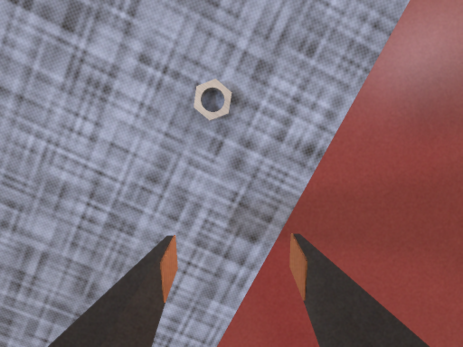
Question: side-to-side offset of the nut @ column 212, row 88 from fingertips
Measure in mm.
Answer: It comes to 12mm to the left.

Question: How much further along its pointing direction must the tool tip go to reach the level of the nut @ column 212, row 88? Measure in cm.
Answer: About 3.2cm, forward only.

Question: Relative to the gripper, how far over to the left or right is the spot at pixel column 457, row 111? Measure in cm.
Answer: From here, 13.4cm to the right.

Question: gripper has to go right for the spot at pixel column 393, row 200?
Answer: yes

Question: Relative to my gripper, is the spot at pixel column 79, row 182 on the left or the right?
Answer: Hmm, left.

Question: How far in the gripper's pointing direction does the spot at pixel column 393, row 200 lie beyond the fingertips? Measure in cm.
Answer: Something like 4.0cm.

